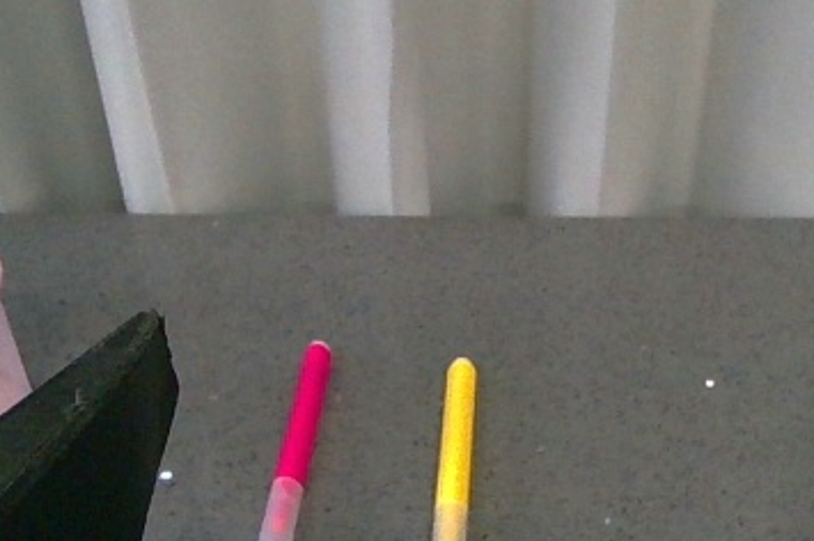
If we only count the gripper's forward direction, how far is the pink pen at (283,507) from the fingertips?

About 8.1 in

left/right + up/down from the gripper's centerline to the pink pen at (283,507)

Left: 3.6 in, then down: 11.6 in

